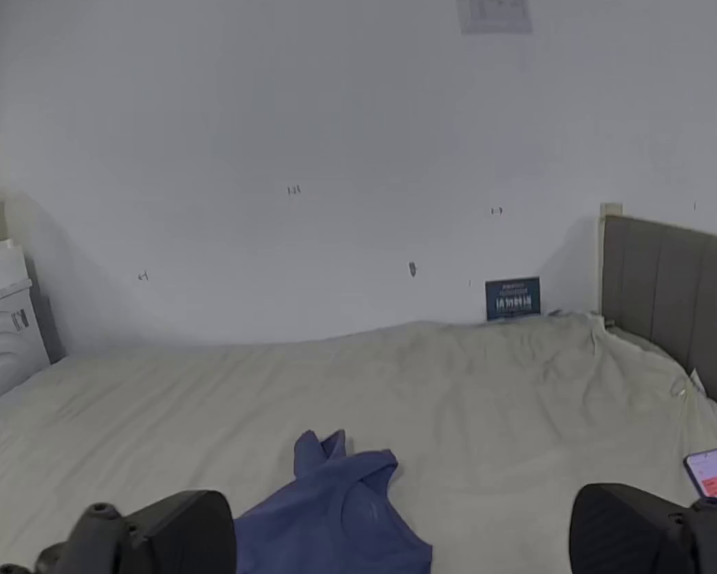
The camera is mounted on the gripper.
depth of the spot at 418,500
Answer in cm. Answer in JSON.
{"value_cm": 48.2}
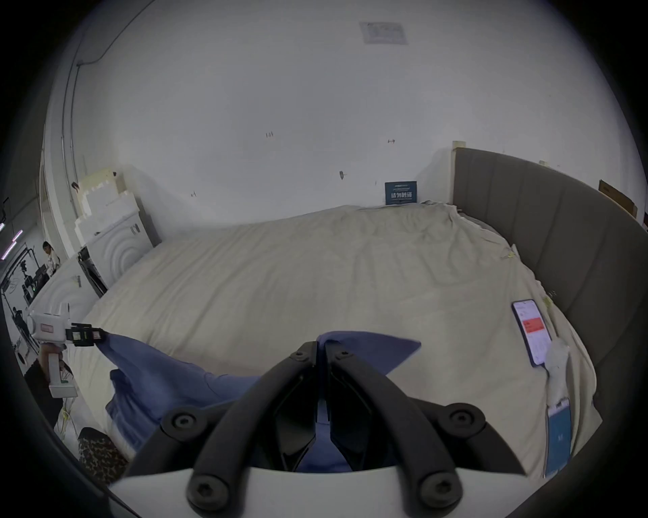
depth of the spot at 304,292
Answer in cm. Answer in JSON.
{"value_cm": 47.3}
